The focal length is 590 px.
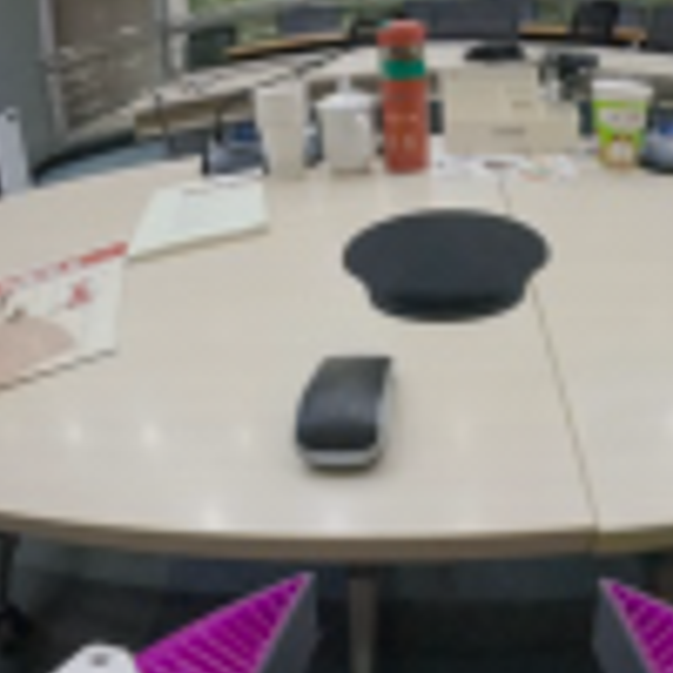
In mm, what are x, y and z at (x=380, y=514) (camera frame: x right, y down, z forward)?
(23, 102, 327)

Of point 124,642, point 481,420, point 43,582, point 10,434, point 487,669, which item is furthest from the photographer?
point 43,582

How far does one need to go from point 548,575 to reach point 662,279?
2.578 feet

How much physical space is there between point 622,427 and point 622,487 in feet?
0.18

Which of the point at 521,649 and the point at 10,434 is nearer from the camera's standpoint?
the point at 10,434

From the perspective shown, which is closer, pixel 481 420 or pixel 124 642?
pixel 481 420

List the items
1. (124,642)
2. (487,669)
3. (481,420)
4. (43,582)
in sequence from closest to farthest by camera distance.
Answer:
(481,420) < (487,669) < (124,642) < (43,582)

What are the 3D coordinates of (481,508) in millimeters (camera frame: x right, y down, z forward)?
(80, 98, 319)

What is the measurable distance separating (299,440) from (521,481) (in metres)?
0.14

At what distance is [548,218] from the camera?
0.65 metres

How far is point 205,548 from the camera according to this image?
0.34 meters

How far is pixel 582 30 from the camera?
2758 mm

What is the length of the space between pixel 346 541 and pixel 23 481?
0.26 metres

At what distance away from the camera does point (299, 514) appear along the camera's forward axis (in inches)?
13.19

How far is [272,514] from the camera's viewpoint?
0.34 meters

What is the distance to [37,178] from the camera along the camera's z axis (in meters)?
4.67

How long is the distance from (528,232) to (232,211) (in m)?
0.38

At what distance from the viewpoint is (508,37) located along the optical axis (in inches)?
107.24

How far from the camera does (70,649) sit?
1.06 m

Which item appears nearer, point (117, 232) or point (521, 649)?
point (117, 232)

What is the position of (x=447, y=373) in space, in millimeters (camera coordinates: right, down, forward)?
(81, 27, 427)

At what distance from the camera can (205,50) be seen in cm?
463.4

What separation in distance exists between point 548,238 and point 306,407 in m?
0.37
